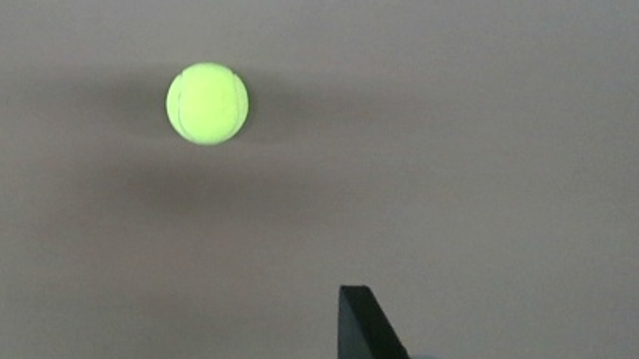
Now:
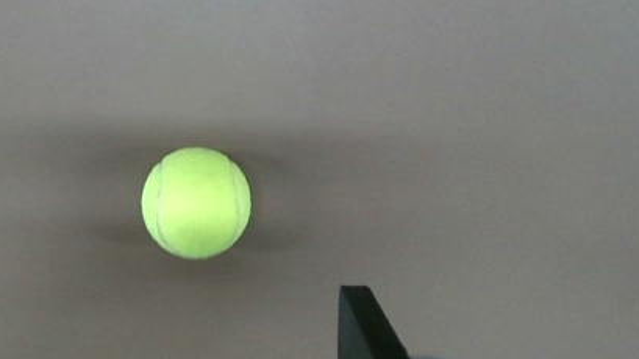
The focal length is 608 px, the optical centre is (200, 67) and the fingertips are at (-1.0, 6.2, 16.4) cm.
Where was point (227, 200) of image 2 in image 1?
[230, 100]
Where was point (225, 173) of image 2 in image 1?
[229, 81]
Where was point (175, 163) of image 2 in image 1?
[192, 72]
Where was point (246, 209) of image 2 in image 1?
[244, 108]
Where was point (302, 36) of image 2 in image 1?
out of view
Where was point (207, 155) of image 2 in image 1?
[216, 68]
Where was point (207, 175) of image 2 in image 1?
[216, 82]
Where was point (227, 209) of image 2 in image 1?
[230, 107]
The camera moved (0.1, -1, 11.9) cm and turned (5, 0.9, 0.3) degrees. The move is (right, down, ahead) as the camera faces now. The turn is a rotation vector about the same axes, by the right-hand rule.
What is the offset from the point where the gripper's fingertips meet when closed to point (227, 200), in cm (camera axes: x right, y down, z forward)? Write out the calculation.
In image 1: (230, 100)
Lens distortion: small
Without the rotation = (230, 100) rotated by (-5, -0.9, -0.3) degrees = (221, 153)
Shift in y = 153 - 200 = -47 px
Pixels from centre = 153 - 67 = 86 px
Depth = (focal length × move down - pixels from centre × move ahead) / shift = (608 × (-1) - 86 × 11.9) / (-47) = (-608 - 1023.4) / (-47) = -1631.4 / (-47) = 34.7 cm
Right of the camera = (x - centre x) × depth / focal length = (227 - 200) × 34.7 / 608 = 1.5 cm
Down from the camera = (y - centre y) × depth / focal length = (200 - 67) × 34.7 / 608 = 7.6 cm
Offset = (right, down, depth) - fingertips = (1.5, 7.6, 34.7) - (-1.0, 6.2, 16.4) = (2.5, 1.4, 18.3) cm
Between the fingers? no
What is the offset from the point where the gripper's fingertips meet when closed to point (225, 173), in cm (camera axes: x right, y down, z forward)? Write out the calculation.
In image 1: (229, 81)
Lens distortion: small
Without the rotation = (229, 81) rotated by (-5, -0.9, -0.3) degrees = (220, 134)
Shift in y = 134 - 173 = -39 px
Pixels from centre = 134 - 67 = 67 px
Depth = (focal length × move down - pixels from centre × move ahead) / shift = (608 × (-1) - 67 × 11.9) / (-39) = (-608 - 797.3) / (-39) = -1405.3 / (-39) = 36.0 cm
Right of the camera = (x - centre x) × depth / focal length = (225 - 200) × 36.0 / 608 = 1.5 cm
Down from the camera = (y - centre y) × depth / focal length = (173 - 67) × 36.0 / 608 = 6.3 cm
Offset = (right, down, depth) - fingertips = (1.5, 6.3, 36.0) - (-1.0, 6.2, 16.4) = (2.5, 0.1, 19.6) cm
Between the fingers? no
